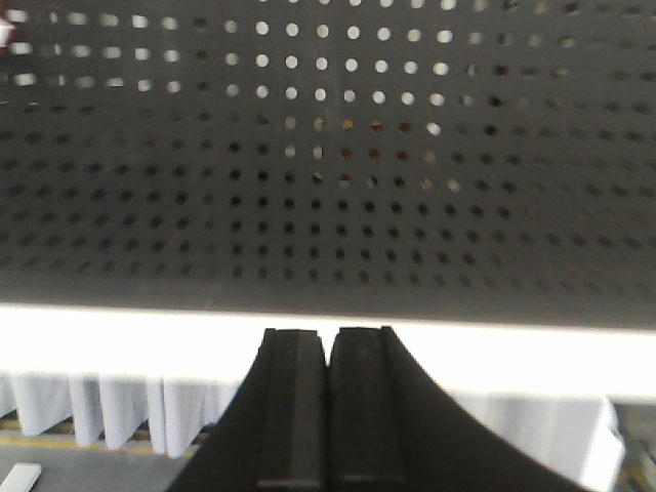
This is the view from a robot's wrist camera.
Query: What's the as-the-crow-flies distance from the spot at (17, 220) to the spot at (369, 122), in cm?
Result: roughly 22.0 cm
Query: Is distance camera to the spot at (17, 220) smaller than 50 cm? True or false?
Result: True
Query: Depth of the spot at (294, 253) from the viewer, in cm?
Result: It's roughly 31.8 cm from the lens.
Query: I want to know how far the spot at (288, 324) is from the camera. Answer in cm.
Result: Approximately 33.6 cm.
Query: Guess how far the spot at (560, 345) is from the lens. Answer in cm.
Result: The camera is 33.1 cm from the spot at (560, 345).
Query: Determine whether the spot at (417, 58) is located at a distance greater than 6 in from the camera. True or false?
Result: True
